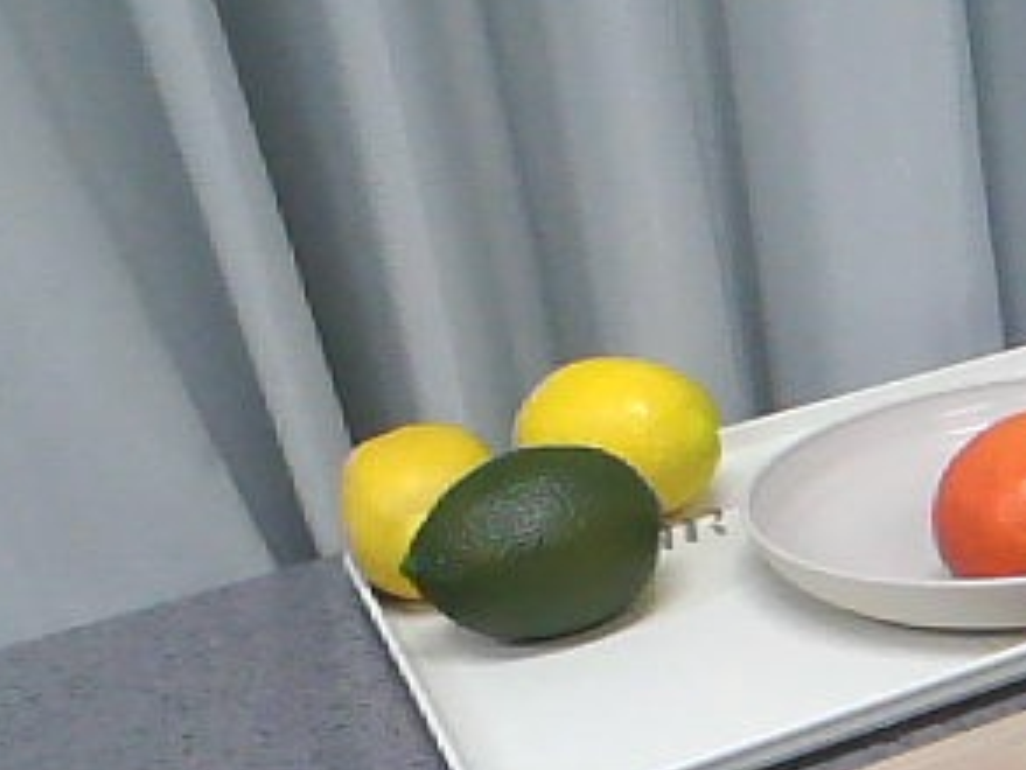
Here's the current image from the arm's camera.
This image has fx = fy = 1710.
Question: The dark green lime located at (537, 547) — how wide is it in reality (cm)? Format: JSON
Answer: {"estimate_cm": 6.8}

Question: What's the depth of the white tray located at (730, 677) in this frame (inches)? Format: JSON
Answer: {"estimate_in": 21.3}

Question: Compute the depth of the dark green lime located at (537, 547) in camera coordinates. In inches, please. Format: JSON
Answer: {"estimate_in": 21.7}

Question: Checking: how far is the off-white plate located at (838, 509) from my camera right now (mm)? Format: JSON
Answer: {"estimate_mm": 651}

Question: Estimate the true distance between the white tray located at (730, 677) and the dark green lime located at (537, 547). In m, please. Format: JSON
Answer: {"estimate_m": 0.075}

